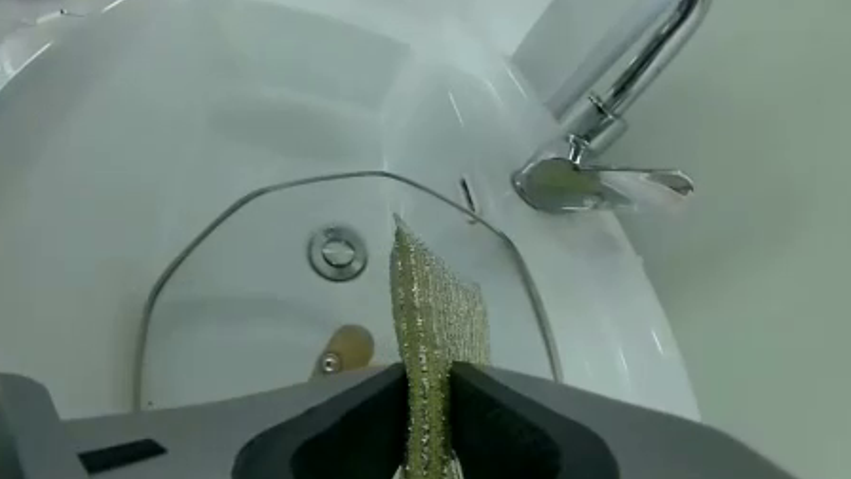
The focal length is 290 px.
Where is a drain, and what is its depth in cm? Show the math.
Location: (335, 248)
Edge pixels: (308, 252), (365, 252)
Span in pixels = 365 - 308 = 57 px
True span ≈ 6.2 cm
Distance from the camera = focal length · true span / span in pixels = 290 · 6.2 / 57 = 31.5 cm
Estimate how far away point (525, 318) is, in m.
0.188
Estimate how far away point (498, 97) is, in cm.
36.8
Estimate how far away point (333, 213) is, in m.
0.327
